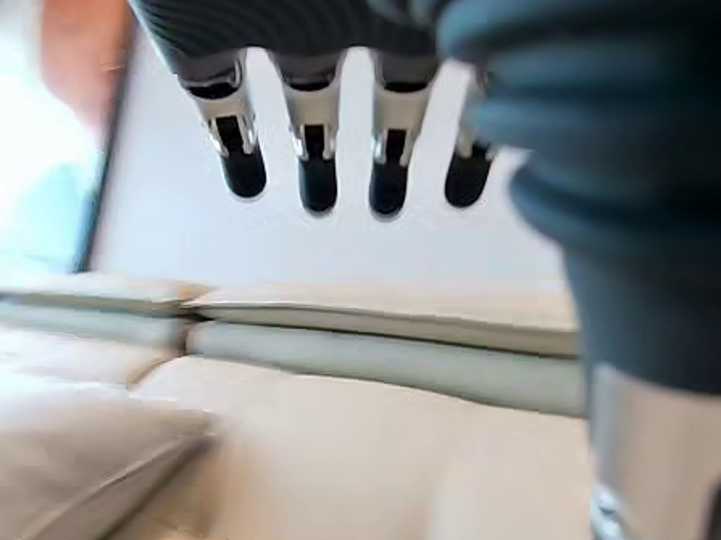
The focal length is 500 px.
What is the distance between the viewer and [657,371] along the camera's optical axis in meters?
0.07

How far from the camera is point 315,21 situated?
97mm

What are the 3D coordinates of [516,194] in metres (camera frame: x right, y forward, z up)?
(0.023, 0.074, 0.011)

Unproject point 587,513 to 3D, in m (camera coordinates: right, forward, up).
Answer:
(0.145, 0.311, -0.156)

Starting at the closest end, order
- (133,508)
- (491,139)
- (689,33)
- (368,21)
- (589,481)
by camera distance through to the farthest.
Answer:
(689,33) → (491,139) → (368,21) → (589,481) → (133,508)

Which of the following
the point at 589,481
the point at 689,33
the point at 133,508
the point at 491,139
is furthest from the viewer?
the point at 133,508

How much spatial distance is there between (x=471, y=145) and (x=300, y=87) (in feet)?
0.18

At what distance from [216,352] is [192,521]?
0.35m

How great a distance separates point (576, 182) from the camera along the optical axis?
2.42 inches

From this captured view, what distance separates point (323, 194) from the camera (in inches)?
8.06

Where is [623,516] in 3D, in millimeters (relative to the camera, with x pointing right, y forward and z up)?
(45, 82, -42)

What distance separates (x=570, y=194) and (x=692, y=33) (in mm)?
22

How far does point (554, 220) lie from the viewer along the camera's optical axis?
66 mm

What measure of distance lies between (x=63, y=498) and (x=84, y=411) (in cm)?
7.6

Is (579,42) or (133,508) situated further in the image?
(133,508)

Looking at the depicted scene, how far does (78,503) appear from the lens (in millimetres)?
395

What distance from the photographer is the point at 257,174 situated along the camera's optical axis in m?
0.18

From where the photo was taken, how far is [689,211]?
0.176ft

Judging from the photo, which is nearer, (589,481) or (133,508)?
(589,481)

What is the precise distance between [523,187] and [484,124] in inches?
0.42

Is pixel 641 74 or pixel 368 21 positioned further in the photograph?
pixel 368 21

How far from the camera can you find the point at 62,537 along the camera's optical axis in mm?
383
